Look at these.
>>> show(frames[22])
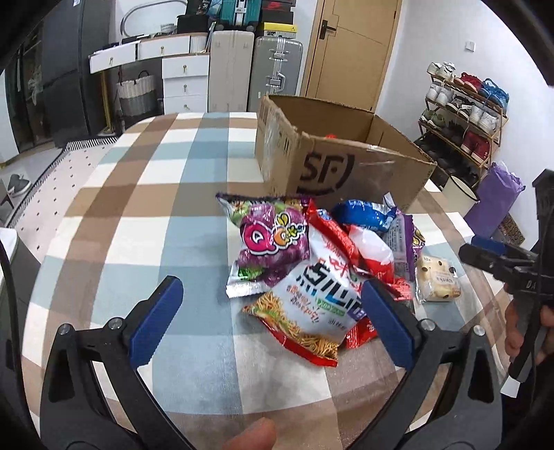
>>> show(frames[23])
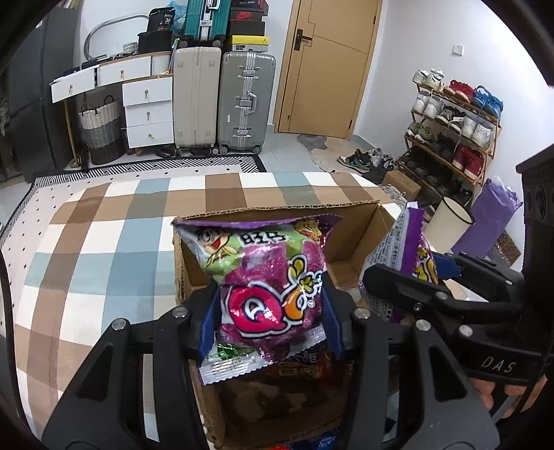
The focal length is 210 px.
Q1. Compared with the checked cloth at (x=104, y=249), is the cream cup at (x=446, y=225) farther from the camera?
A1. Yes.

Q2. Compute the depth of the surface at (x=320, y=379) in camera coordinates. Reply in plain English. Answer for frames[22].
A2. About 6.0 in from the camera.

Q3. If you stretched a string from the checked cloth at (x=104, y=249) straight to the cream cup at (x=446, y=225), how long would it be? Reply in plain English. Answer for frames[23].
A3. Estimated: 65.0 in.

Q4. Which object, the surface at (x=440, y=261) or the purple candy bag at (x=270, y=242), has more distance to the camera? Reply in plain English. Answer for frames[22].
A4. The surface at (x=440, y=261) is further away.

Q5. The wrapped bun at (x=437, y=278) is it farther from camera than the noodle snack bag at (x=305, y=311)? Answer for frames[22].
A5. Yes.

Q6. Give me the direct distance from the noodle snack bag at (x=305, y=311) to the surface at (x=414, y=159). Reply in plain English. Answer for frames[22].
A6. Roughly 9.6 in.

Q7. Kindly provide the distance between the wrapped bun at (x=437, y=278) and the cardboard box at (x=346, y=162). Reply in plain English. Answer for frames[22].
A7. Best guess: 8.1 in.

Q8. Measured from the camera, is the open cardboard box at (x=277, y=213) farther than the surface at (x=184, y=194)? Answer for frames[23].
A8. No.

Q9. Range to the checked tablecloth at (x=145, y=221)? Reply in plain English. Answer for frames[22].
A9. 10.1 in, roughly.

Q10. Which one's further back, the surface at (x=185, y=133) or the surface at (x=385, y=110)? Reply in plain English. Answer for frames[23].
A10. The surface at (x=385, y=110) is the farther one.

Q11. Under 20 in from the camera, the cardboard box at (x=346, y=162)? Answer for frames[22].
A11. Yes.

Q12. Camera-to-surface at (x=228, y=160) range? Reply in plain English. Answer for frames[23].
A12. The camera is 68.3 in from the surface at (x=228, y=160).

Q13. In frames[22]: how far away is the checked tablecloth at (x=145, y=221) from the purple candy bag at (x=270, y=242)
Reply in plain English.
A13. Around 7.3 in.

